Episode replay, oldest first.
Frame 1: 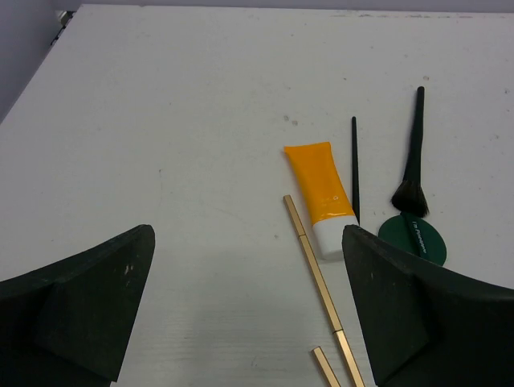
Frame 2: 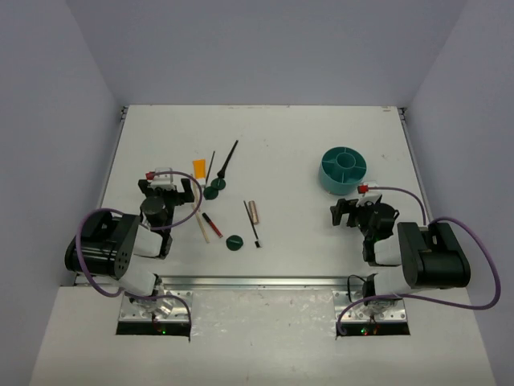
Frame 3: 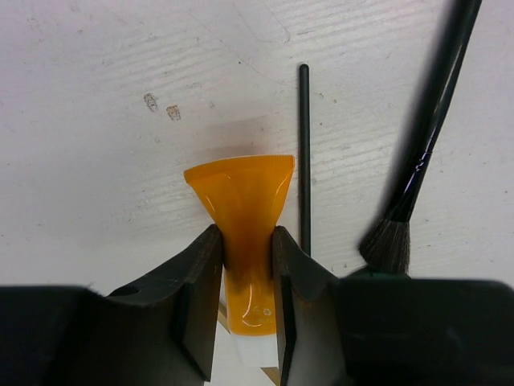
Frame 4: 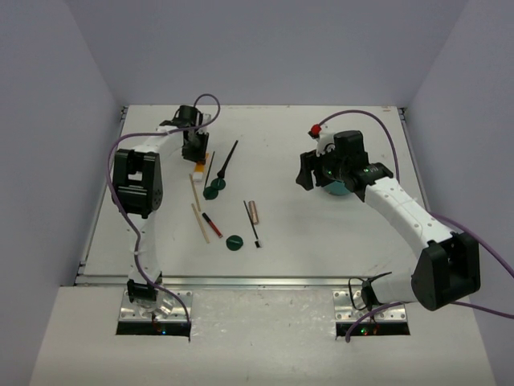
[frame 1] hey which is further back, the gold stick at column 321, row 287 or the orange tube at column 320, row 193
the orange tube

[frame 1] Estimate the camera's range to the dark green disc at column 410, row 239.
0.241 m

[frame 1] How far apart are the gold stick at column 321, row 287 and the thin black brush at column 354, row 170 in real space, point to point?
0.116 m

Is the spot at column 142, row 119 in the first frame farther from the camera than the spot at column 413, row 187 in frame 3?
yes

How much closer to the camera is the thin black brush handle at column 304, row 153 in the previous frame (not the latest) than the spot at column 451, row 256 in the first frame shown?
0.086 m

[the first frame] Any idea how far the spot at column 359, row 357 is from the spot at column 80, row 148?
0.301 m

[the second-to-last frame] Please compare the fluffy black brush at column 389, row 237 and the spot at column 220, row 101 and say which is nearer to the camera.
the spot at column 220, row 101

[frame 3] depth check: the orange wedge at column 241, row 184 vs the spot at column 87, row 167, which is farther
the spot at column 87, row 167

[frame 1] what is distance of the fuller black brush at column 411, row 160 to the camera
0.287 m

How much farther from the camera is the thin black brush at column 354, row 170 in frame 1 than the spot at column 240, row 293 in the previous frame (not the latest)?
0.142 m

